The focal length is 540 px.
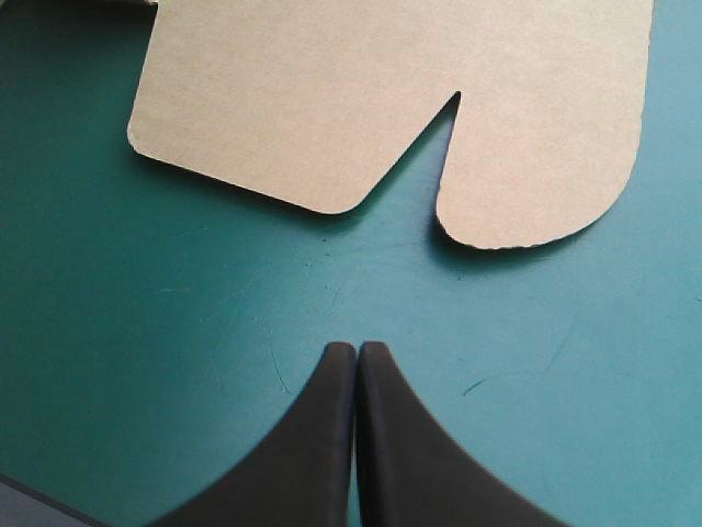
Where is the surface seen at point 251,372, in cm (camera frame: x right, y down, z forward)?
(-4.2, 5.7, 23.2)

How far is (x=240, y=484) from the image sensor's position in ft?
0.222

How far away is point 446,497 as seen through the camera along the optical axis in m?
0.065

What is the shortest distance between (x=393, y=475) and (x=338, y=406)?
0.021m

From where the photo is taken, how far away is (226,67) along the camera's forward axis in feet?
0.998

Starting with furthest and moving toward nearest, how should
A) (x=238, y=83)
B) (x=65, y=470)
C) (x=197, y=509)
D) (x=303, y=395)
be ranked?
1. (x=238, y=83)
2. (x=65, y=470)
3. (x=303, y=395)
4. (x=197, y=509)

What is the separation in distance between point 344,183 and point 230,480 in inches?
8.25

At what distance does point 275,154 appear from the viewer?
0.912 ft

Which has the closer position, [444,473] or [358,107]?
[444,473]

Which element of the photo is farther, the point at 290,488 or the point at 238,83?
the point at 238,83

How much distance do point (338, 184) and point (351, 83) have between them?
0.209 feet

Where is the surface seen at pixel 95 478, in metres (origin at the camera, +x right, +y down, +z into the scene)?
(-0.100, 0.094, 0.215)

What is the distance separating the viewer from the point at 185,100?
293 millimetres

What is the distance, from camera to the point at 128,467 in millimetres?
217

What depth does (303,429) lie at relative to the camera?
8.3 centimetres

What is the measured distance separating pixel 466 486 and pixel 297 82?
262 mm

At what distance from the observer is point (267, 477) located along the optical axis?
7.0cm
